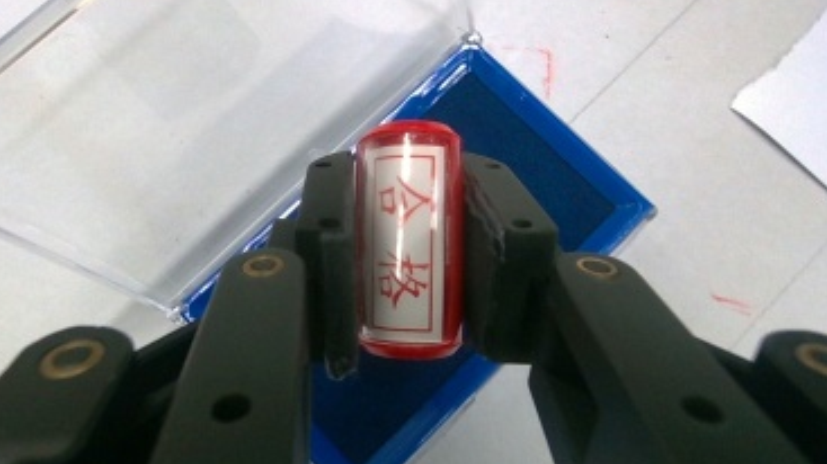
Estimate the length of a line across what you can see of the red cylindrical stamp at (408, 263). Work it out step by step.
True size ≈ 4.9 cm
Endpoints: (408, 122), (408, 359)
Apparent size = 359 - 122 = 237 px
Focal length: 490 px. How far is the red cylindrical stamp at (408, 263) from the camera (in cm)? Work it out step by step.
Distance = focal length × true size / apparent size = 490 × 4.9 / 237 = 10.1 cm
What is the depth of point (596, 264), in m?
0.081
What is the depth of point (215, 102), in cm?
18.0
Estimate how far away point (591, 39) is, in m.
0.182
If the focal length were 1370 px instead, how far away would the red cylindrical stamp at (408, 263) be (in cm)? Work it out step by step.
Distance = focal length × true size / apparent size = 1370 × 4.9 / 237 = 28.3 cm
